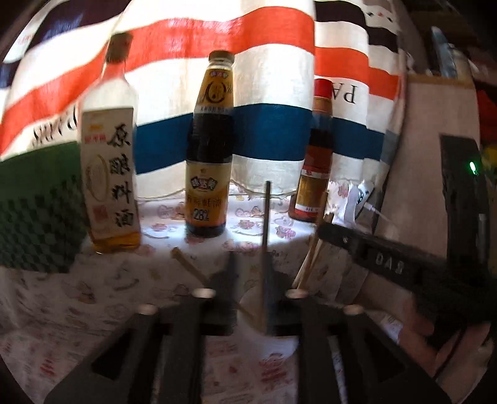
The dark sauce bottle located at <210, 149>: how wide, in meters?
about 0.056 m
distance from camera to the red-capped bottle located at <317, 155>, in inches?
about 11.4 in
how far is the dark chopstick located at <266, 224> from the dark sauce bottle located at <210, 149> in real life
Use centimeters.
about 11.5 cm
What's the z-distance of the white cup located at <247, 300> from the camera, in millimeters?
about 218 mm
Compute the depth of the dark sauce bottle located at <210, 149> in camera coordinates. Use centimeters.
about 21.1 cm
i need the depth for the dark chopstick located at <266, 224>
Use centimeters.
about 24.3 cm
